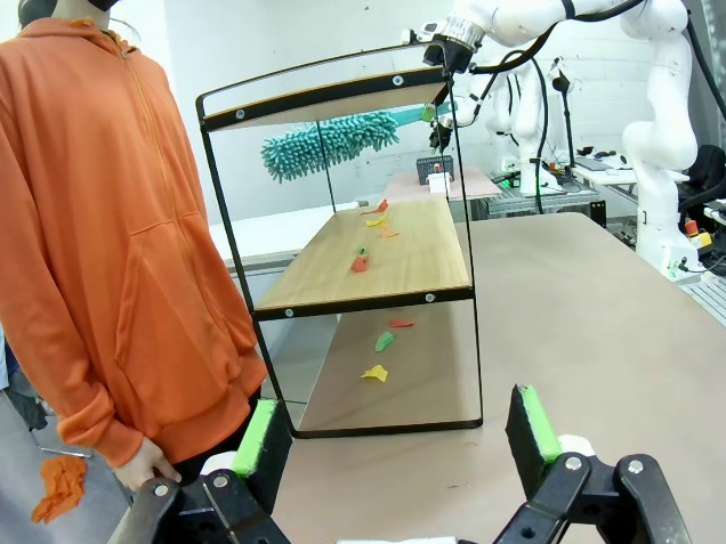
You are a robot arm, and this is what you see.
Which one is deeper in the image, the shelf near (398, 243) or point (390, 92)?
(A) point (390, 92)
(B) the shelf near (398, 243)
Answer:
B
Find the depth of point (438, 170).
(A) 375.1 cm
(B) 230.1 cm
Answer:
B
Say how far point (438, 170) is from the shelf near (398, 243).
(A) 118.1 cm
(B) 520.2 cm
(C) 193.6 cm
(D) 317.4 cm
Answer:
C
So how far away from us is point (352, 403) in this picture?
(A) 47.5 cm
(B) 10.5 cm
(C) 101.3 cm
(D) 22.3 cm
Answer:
A
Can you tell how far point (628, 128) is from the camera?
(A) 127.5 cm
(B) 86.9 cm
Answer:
B
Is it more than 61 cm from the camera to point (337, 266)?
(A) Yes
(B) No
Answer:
B
